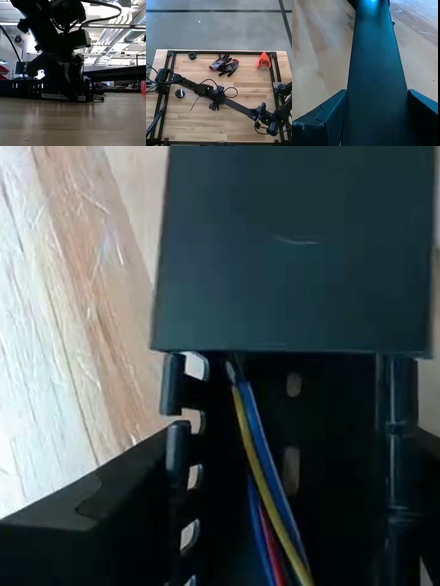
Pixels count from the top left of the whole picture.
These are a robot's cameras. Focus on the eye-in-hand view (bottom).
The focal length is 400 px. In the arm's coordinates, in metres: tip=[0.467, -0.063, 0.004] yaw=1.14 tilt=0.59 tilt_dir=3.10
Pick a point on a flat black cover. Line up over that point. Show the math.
Flat black cover: at (297, 250)
Going straight down, the gripper lands at: (286, 437)
Offset right in the image: about 0.010 m
Offset up in the image: about 0.032 m
Image right, in the arm's axes = (cos(yaw), sin(yaw)) = (cos(1.14), sin(1.14)) = (0.418, 0.909)
Image up, in the arm's axes = (-sin(yaw), cos(yaw)) = (-0.909, 0.418)
Move = offset right * image right + offset up * image up = 0.010 * (0.418, 0.909) + 0.032 * (-0.909, 0.418) = (-0.025, 0.022) m
New position = tip + move = (0.467, -0.063) + (-0.025, 0.022) = (0.442, -0.041) m
Distance to move = sqrt((-0.025)^2 + 0.022^2) = 0.033 m
Lined up already (within 0.02 m)? 0.033 >= 0.02, so no
